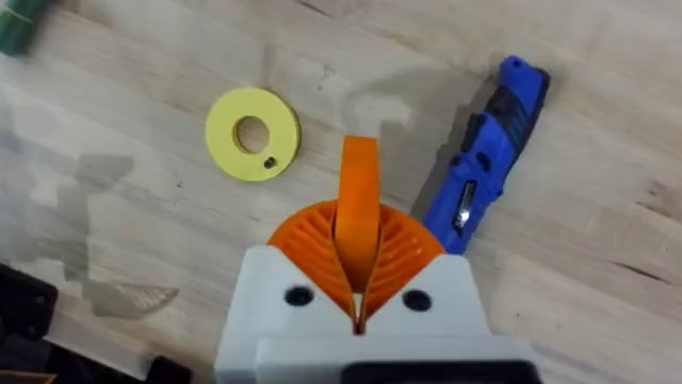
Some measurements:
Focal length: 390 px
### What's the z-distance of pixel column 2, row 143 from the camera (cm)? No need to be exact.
41 centimetres.

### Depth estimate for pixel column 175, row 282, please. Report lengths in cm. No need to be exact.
43 centimetres.

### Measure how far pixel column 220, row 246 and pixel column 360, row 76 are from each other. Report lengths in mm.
231 millimetres.

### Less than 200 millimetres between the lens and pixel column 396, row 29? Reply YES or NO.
NO.

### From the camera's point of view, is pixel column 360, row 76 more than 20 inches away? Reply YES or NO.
NO.

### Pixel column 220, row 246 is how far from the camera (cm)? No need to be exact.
42 centimetres.

